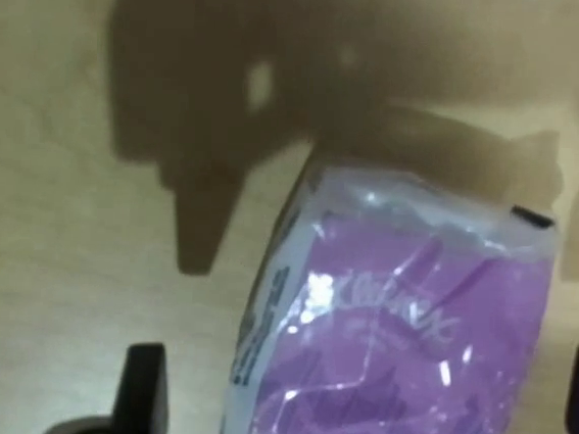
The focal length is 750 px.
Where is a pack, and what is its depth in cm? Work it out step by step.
Position in the image: (391, 338)
Endpoints: (243, 318), (514, 402)
Size in pixels = √((514 - 243)² + (402 - 318)²) = 284 px
Physical size ≈ 6.5 cm
Distance from the camera = focal length · physical size / size in pixels = 750 · 6.5 / 284 = 17.2 cm
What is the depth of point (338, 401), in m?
0.17
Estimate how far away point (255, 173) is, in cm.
17.9
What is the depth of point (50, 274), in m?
0.19
